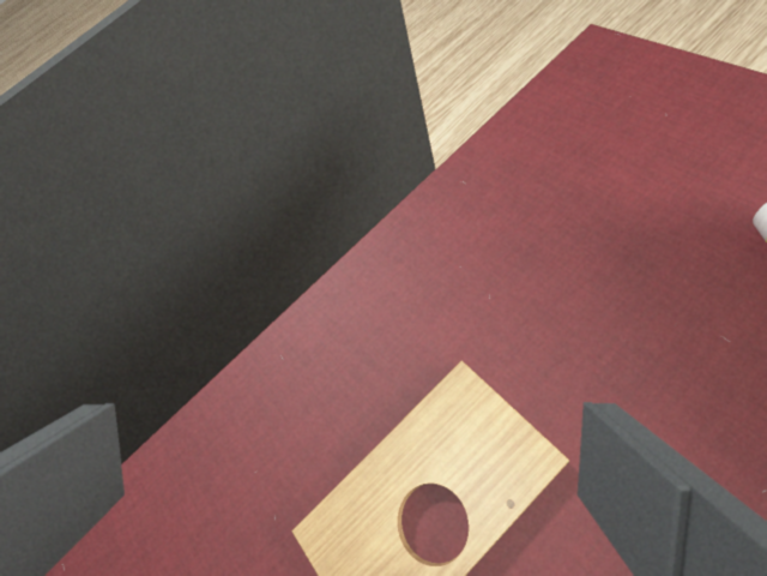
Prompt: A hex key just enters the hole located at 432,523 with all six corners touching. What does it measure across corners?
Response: about 4.4 cm

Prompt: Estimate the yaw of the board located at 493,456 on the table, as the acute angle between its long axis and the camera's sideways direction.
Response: about 42 degrees

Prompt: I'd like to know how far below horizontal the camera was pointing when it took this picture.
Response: about 60 degrees

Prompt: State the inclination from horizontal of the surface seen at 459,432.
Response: about 0 degrees

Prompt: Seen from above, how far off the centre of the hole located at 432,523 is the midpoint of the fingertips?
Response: about 2.9 cm

